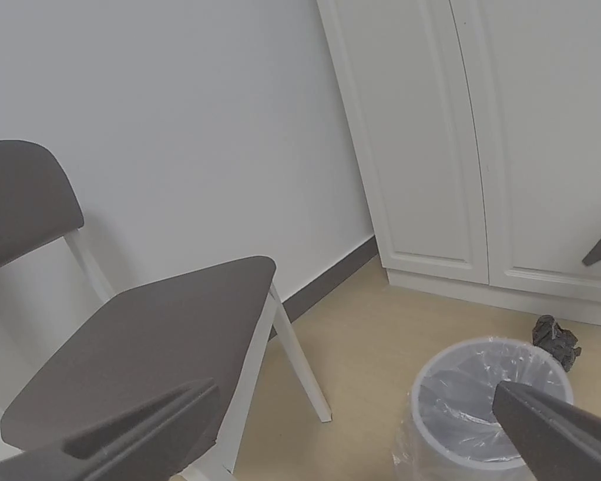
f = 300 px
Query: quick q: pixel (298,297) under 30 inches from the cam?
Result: no
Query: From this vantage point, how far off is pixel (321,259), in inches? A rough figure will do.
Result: approx. 46 inches
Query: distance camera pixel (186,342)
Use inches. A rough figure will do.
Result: approx. 14 inches
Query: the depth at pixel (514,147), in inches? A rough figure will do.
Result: approx. 22 inches
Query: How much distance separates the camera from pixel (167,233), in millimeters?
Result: approx. 812 millimeters
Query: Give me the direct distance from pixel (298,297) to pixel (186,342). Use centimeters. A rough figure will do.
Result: approx. 77 centimeters
